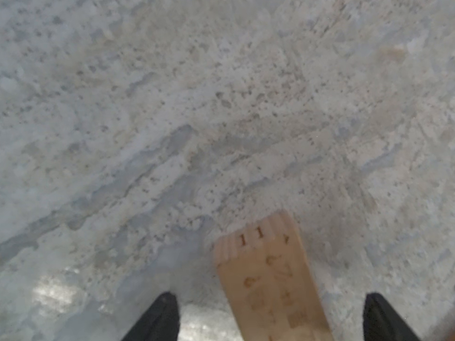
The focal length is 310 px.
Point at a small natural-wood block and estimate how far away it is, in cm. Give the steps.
Location: (258, 255)
Endpoints: (240, 331), (321, 305)
Size in the image = √((321 − 240)² + (331 − 305)²) = 85 px
Physical size ≈ 2.4 cm
Distance = focal length × physical size / size in the image = 310 × 2.4 / 85 = 8.8 cm
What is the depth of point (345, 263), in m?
0.11
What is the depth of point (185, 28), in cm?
8.8
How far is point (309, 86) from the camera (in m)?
0.10
